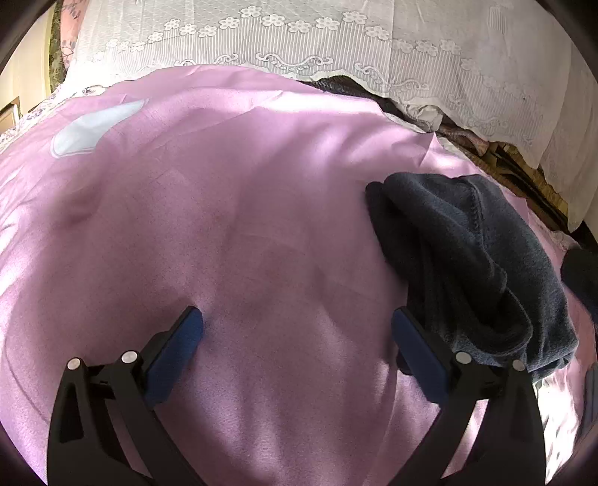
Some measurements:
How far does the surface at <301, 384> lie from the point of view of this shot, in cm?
approximately 9.1 centimeters
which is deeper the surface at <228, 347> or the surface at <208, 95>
the surface at <208, 95>
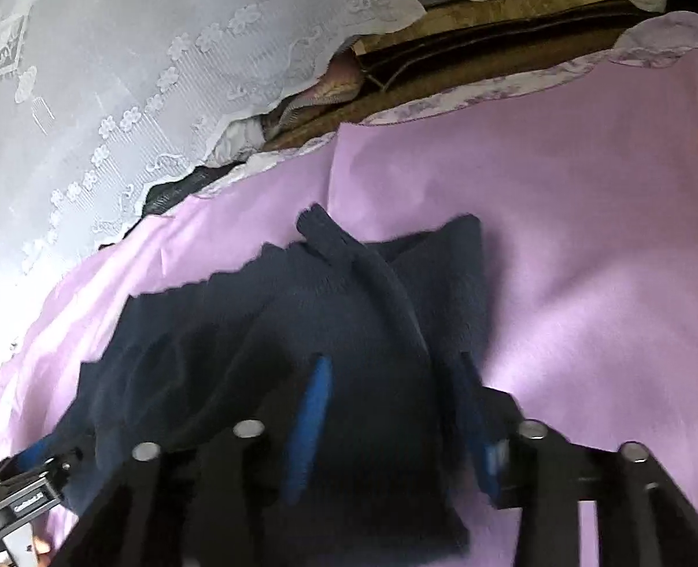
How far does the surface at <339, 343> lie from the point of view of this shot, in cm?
approximately 17.1 centimeters
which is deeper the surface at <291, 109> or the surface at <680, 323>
the surface at <291, 109>
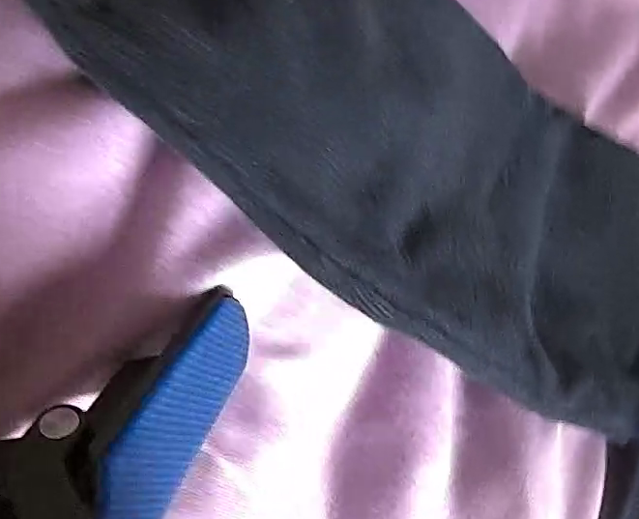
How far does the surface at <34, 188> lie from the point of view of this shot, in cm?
approximately 9.5 centimeters
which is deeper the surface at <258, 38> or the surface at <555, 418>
the surface at <555, 418>
